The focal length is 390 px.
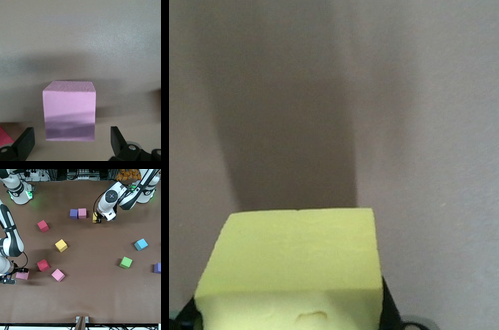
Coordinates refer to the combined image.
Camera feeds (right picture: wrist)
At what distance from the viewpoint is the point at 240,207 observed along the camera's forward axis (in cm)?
22.8

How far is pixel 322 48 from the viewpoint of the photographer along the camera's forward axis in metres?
0.190

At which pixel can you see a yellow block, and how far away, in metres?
(291,301), 0.116 metres

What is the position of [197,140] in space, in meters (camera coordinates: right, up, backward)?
(-0.077, 0.014, -0.220)

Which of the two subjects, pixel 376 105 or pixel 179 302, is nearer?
pixel 376 105

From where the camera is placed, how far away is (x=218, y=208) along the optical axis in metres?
0.232

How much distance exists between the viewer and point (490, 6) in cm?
17.0

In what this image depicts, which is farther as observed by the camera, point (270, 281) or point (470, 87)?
point (470, 87)

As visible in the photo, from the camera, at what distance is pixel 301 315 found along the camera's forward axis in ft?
0.385

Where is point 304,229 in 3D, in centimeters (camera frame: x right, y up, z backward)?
(-1.1, -2.5, -15.2)

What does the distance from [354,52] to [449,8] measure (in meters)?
0.046

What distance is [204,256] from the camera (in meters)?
0.245

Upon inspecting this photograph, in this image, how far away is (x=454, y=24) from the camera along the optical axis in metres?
0.175

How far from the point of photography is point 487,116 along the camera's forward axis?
0.185m

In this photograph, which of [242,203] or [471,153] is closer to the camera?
[471,153]

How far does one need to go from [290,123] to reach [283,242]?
80 millimetres

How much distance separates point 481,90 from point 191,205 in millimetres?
173

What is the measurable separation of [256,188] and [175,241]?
0.231 feet
